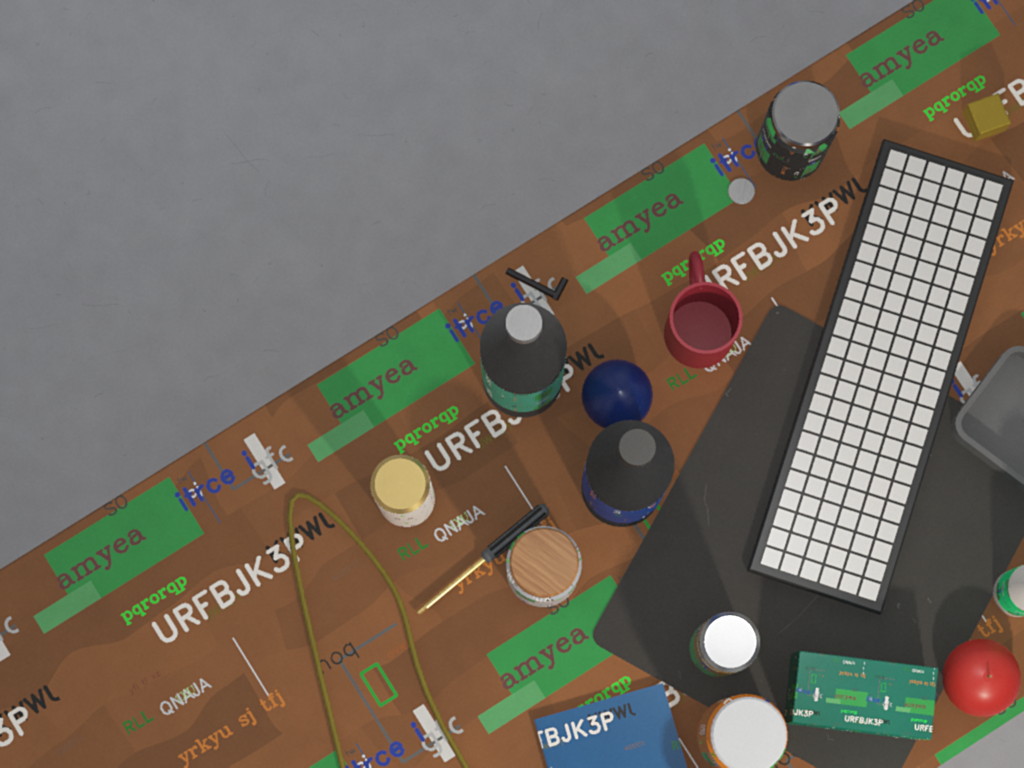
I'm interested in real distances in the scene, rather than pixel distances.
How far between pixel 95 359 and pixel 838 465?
3.420 ft

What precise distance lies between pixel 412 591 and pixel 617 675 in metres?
0.206

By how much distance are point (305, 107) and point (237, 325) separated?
0.281m

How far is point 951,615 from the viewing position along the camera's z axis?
2.280 meters

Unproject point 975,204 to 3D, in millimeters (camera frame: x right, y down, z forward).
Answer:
(440, -170, 2322)

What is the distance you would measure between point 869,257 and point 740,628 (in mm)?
399

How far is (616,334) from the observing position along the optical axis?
7.618 ft

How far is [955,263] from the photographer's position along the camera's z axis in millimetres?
2313

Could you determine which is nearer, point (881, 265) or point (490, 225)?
point (881, 265)

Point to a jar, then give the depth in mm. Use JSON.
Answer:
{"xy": [543, 566], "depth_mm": 2179}

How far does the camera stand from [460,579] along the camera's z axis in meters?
2.278

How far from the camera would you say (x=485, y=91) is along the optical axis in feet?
9.801

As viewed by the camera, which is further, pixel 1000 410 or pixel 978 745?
pixel 978 745

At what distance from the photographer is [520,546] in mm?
2182

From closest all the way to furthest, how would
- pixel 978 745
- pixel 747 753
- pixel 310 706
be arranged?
pixel 747 753, pixel 310 706, pixel 978 745

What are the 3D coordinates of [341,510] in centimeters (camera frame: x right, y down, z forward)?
(-16.0, 11.9, 229.7)

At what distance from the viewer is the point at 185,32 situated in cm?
299.9

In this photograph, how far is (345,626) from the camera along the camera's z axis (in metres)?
2.281
